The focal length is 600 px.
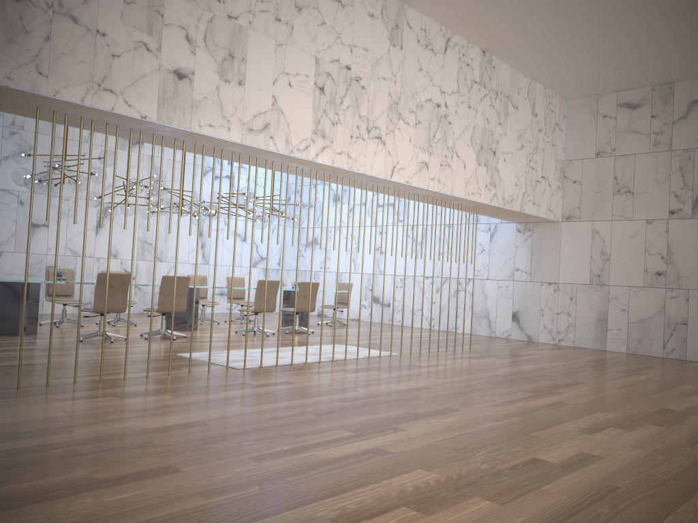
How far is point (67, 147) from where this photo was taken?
42.5 ft

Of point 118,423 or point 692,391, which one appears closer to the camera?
point 118,423

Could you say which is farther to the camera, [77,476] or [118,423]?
[118,423]

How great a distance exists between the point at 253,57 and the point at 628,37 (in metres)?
5.98

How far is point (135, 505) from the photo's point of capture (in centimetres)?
282

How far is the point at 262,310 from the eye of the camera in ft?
35.3

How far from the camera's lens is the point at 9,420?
4177 mm

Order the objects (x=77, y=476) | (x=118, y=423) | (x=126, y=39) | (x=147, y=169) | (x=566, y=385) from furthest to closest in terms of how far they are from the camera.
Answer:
1. (x=147, y=169)
2. (x=566, y=385)
3. (x=126, y=39)
4. (x=118, y=423)
5. (x=77, y=476)

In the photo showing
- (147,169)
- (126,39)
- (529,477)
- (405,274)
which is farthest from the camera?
(147,169)

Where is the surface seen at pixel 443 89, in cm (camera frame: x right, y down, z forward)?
(144, -262, 919)

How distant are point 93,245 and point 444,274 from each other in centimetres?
798

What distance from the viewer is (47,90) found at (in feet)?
16.6

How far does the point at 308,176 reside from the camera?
8468 mm

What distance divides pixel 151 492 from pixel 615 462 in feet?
9.53

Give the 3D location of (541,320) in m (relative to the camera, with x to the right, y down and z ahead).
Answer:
(3.98, 1.22, 12.48)

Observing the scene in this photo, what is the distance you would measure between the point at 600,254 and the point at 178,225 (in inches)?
339

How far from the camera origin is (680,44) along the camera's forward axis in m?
9.33

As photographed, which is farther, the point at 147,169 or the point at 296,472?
the point at 147,169

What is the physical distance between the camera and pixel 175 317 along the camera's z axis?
1079 centimetres

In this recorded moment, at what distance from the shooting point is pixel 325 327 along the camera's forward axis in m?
13.2

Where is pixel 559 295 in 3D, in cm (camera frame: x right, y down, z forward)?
(427, 68, 1224)

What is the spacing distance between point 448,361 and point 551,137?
5629 mm

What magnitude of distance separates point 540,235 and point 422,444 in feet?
30.6
